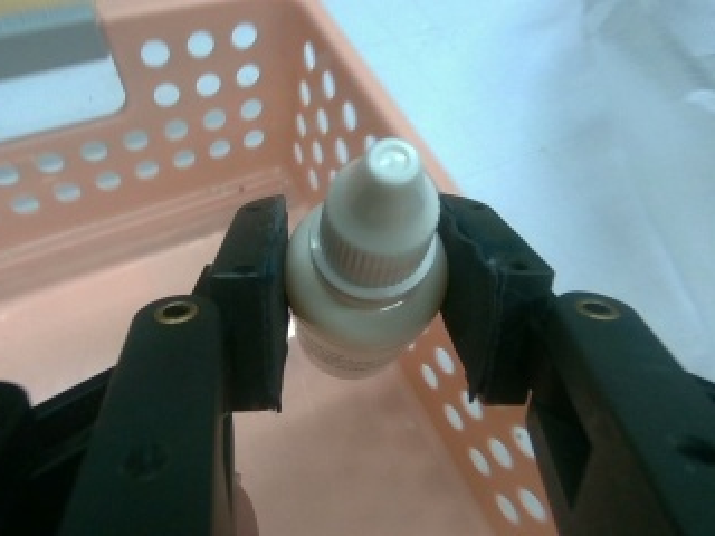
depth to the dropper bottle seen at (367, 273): 8.4 cm
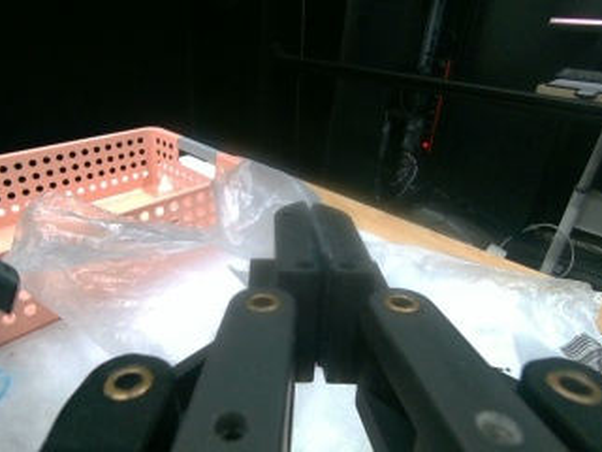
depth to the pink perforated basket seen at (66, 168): 46.8 cm
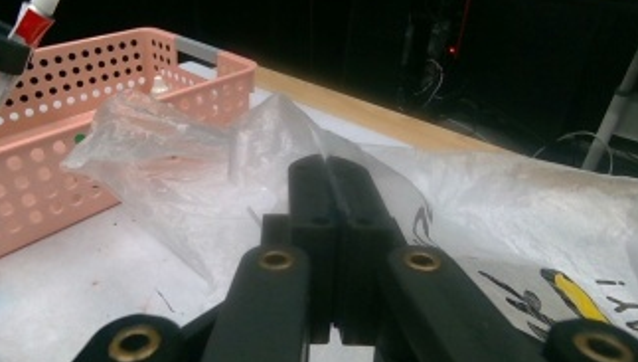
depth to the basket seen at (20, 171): 27.2 cm
